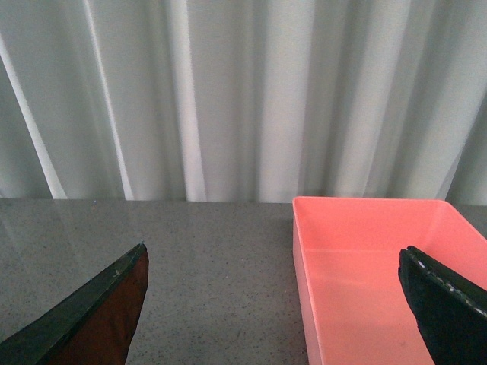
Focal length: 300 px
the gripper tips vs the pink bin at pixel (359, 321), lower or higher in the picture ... Higher
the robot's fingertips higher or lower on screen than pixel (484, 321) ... Higher
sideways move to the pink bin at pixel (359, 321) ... 15 centimeters to the right
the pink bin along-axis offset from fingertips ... 19 centimeters
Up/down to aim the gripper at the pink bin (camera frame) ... Down
